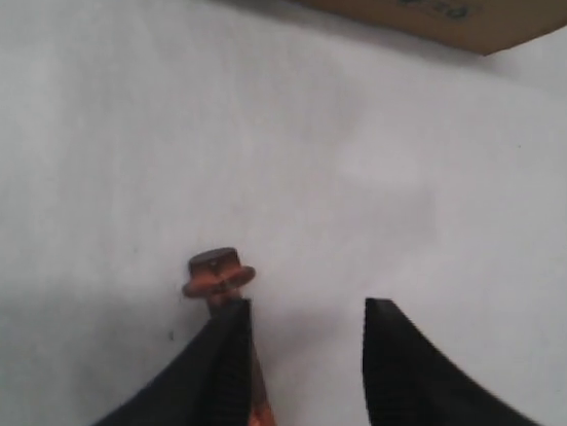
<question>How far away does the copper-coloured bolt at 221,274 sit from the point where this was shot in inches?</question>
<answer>5.3</answer>
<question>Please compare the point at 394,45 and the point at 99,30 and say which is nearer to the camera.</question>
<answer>point at 99,30</answer>
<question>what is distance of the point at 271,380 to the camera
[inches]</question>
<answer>6.1</answer>
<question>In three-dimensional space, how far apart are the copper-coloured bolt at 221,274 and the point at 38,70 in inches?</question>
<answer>2.7</answer>
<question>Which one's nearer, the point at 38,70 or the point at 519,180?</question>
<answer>point at 38,70</answer>
